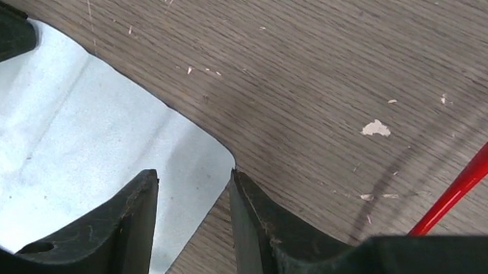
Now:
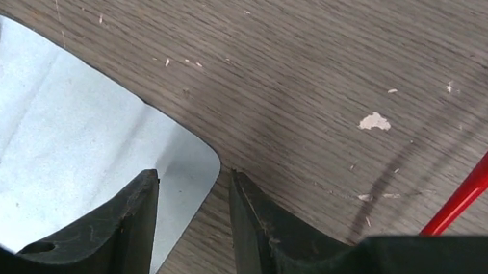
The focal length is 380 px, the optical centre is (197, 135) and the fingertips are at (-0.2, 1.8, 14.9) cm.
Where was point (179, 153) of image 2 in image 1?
[197, 153]
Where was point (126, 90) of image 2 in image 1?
[151, 95]
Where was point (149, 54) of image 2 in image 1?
[173, 63]
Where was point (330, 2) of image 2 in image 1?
[337, 21]
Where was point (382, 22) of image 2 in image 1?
[384, 40]
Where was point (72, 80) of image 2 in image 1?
[102, 84]
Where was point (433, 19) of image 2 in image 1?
[429, 38]
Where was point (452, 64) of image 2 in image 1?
[446, 79]
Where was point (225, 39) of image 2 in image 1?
[243, 51]
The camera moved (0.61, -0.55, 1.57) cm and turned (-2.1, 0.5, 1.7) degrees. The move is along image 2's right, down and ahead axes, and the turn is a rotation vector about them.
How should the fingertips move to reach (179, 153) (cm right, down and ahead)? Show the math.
Same point in image 1: (197, 153)
Lens distortion: small
Corrected for the turn = (197, 153) rotated by (2.1, -0.5, -1.7) degrees = (194, 139)
Parallax in x = 194 − 179 = 15 px
Pixels from centre = 194 − 197 = -3 px
Depth = (focal length × move right − pixels from centre × move ahead) / parallax = (380 × 0.61 − (-3) × 1.57) / 15 = (231.8 − (-4.71)) / 15 = 236.51 / 15 = 15.8 cm
Right of the camera = (x − centre x) × depth / focal length = (179 − 197) × 15.8 / 380 = -0.7 cm
Down from the camera = (y − centre y) × depth / focal length = (153 − 135) × 15.8 / 380 = 0.7 cm
Offset = (right, down, depth) − fingertips = (-0.7, 0.7, 15.8) − (-0.2, 1.8, 14.9) = (-0.5, -1.1, 0.9) cm
Is that point where the fingertips would close? maybe
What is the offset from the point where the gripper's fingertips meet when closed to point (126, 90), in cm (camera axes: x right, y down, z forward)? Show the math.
Same point in image 1: (151, 95)
Lens distortion: small
Corrected for the turn = (151, 95) rotated by (2.1, -0.5, -1.7) degrees = (146, 82)
Parallax in x = 146 − 126 = 20 px
Pixels from centre = 146 − 197 = -51 px
Depth = (focal length × move right − pixels from centre × move ahead) / parallax = (380 × 0.61 − (-51) × 1.57) / 20 = (231.8 − (-80.07)) / 20 = 311.87 / 20 = 15.6 cm
Right of the camera = (x − centre x) × depth / focal length = (126 − 197) × 15.6 / 380 = -2.9 cm
Down from the camera = (y − centre y) × depth / focal length = (90 − 135) × 15.6 / 380 = -1.8 cm
Offset = (right, down, depth) − fingertips = (-2.9, -1.8, 15.6) − (-0.2, 1.8, 14.9) = (-2.7, -3.6, 0.7) cm
Is that point where the fingertips would close? no
